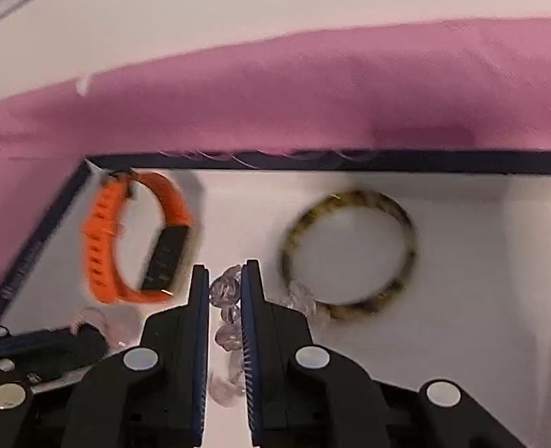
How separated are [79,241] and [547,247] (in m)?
0.27

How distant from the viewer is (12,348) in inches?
6.13

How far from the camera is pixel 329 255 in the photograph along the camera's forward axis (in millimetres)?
192

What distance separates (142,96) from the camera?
317 millimetres

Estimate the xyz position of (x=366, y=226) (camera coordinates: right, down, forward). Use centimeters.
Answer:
(4.2, 0.2, 19.3)

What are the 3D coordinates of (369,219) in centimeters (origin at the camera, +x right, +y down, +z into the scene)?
(4.3, -0.1, 19.4)

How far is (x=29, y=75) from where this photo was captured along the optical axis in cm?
40.4

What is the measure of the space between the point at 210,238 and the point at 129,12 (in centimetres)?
18.8

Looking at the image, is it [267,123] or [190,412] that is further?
[267,123]

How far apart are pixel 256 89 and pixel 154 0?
0.327 feet

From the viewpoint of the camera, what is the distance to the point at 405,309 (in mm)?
163

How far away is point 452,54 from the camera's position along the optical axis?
0.19 metres

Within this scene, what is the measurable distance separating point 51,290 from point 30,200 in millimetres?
149

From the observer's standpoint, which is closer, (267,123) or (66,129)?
(267,123)

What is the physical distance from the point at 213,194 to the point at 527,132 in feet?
0.60

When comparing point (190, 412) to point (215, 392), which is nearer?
point (190, 412)

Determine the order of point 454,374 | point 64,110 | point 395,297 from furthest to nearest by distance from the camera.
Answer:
point 64,110, point 395,297, point 454,374

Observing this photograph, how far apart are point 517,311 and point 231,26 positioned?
23.4 cm

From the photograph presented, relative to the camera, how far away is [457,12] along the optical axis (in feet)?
0.63

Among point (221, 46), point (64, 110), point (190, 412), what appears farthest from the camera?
point (64, 110)

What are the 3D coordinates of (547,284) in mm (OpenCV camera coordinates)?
(108, 27, 142)

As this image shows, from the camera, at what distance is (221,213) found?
232mm

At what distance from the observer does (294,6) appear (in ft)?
0.75
